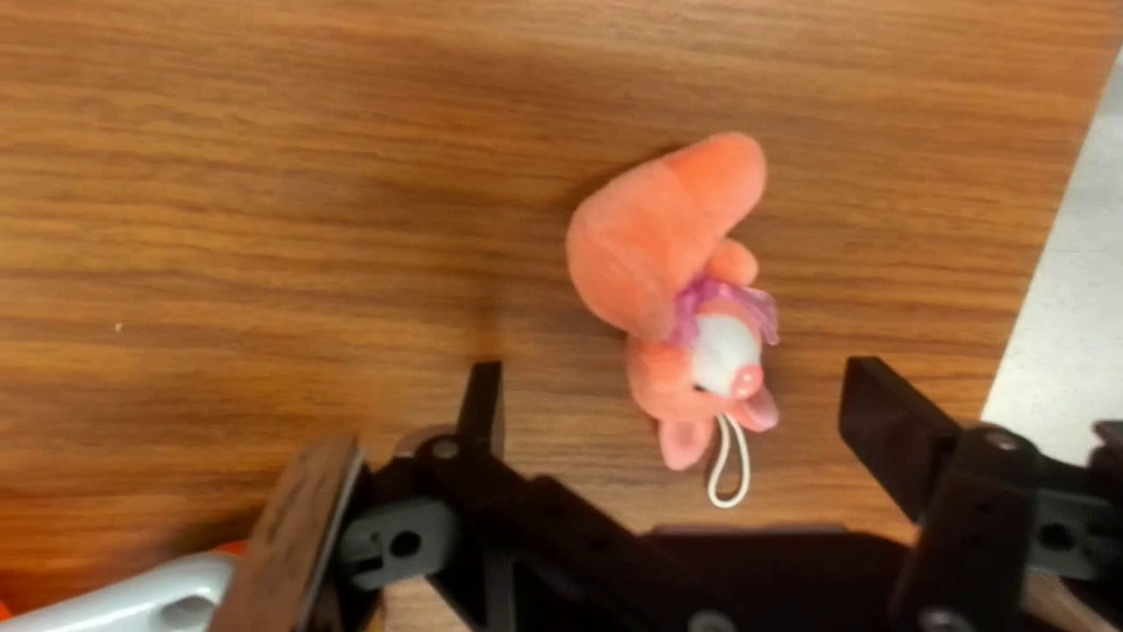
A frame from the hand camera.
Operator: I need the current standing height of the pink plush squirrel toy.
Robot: 2.5 cm
